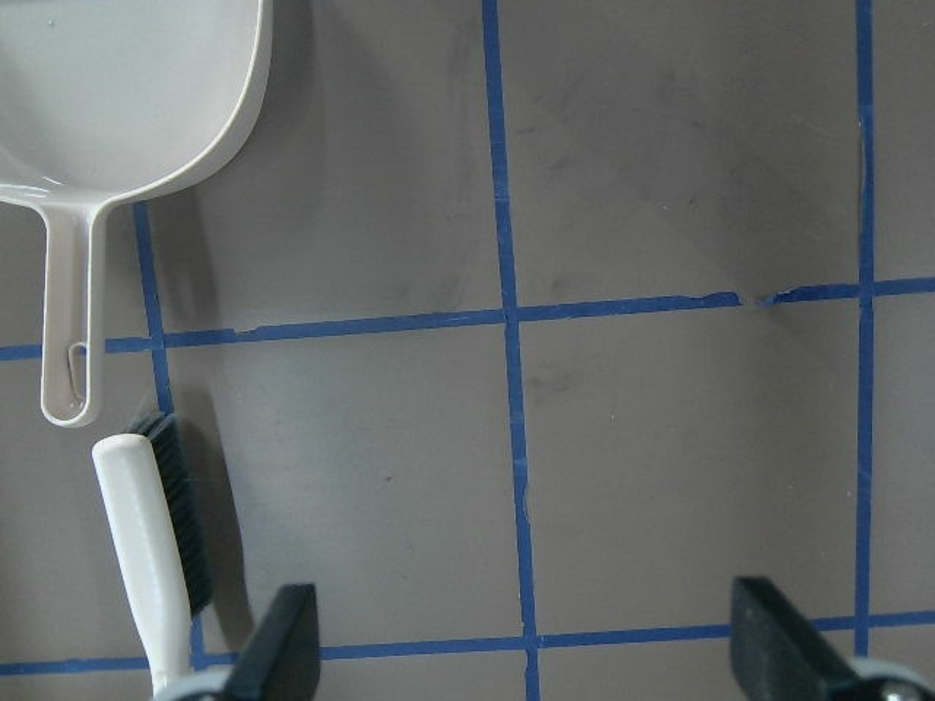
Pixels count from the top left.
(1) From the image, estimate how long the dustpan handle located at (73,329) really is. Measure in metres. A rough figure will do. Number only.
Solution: 0.13
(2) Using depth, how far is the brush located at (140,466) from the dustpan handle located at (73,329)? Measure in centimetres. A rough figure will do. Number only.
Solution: 9
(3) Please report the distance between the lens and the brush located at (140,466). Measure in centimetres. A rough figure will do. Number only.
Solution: 42
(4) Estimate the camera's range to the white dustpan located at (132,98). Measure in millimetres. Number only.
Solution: 443
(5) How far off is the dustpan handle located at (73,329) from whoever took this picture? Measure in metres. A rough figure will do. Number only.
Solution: 0.40
